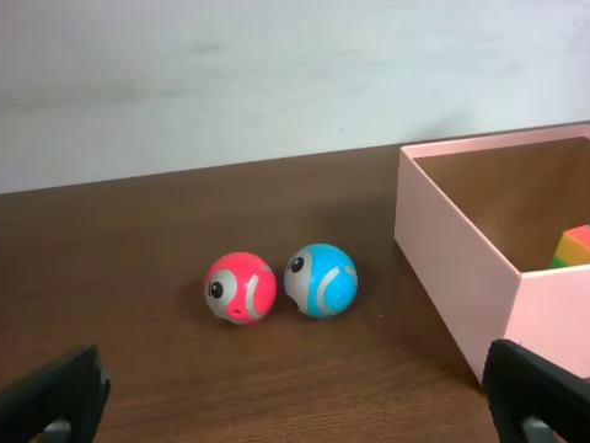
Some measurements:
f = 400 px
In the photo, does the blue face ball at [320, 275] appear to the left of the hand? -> no
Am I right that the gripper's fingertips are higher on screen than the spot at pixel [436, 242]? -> No.
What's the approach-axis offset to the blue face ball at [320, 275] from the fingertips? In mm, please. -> It's 183 millimeters.
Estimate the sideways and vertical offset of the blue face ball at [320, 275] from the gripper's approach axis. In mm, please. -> It's 16 millimeters right and 96 millimeters down.
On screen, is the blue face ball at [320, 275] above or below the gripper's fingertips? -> In the picture, the blue face ball at [320, 275] is above the gripper's fingertips.
